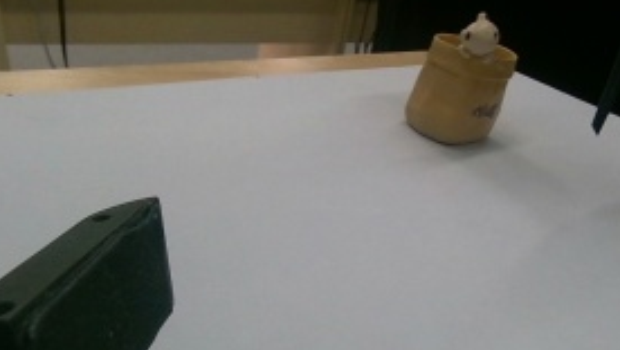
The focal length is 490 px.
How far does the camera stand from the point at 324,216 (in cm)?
29.0

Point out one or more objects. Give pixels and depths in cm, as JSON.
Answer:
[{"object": "pot", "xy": [459, 93], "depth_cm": 39.2}]

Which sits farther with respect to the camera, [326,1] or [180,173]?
[326,1]

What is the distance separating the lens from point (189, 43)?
1.75 meters

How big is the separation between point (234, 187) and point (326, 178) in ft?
0.21

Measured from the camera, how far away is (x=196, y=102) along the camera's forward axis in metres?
0.41

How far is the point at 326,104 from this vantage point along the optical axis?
450mm

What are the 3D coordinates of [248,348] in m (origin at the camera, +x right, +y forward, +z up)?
(-0.025, 0.197, -0.071)

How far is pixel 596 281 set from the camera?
0.27 metres

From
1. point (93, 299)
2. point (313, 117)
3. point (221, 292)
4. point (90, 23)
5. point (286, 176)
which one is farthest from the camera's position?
point (90, 23)

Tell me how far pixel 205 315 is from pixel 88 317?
147 millimetres

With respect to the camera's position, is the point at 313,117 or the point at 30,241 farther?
the point at 313,117

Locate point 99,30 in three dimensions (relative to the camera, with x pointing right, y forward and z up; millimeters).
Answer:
(-624, 1561, 432)

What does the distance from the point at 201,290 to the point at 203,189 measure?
0.09 m

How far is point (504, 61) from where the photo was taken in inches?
15.33

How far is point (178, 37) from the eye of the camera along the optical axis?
171.1cm

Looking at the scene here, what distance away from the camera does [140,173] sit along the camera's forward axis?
0.981ft

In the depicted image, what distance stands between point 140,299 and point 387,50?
1750 millimetres
